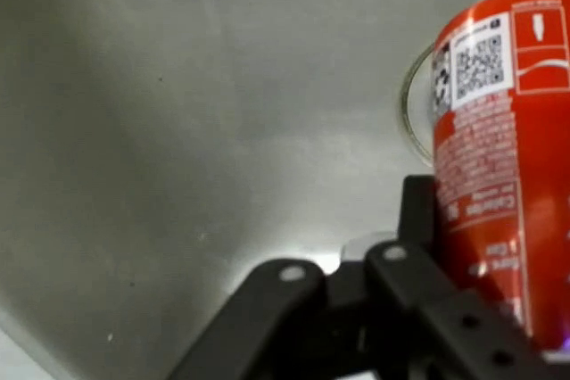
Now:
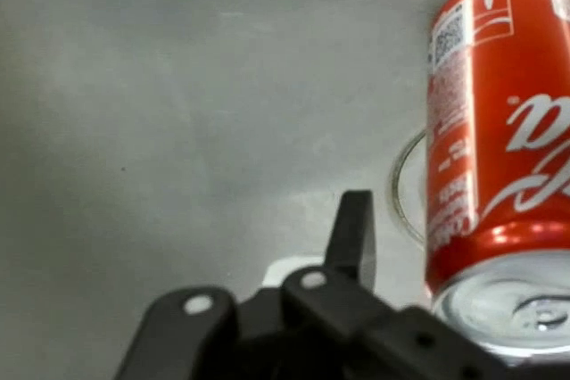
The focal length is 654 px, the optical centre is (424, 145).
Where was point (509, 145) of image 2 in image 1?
moved
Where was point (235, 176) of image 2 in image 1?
[260, 89]
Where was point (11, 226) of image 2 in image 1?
[68, 118]
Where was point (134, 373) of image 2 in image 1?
on the gripper
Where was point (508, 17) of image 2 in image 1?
moved
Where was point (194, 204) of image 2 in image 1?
[223, 116]
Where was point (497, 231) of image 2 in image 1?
moved
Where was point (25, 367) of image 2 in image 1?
[81, 247]
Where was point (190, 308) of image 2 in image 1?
on the gripper
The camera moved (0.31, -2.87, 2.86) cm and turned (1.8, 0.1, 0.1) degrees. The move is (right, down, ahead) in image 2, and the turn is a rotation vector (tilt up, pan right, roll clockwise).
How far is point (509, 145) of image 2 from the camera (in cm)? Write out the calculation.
In image 1: it moved, so can't triangulate
Depth ≈ 15.7 cm
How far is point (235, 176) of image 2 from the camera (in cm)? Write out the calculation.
In image 1: (260, 89)
Lens distortion: small
Without the rotation = (260, 89) rotated by (-1.8, -0.1, -0.1) degrees = (259, 110)
Shift in y = 110 - 176 = -66 px
Pixels from centre = 110 - 145 = -35 px
Depth = (focal length × move down - pixels from centre × move ahead) / shift = (654 × (-2.87) - (-35) × 2.86) / (-66) = (-1876.98 - (-100.1)) / (-66) = -1776.88 / (-66) = 26.9 cm
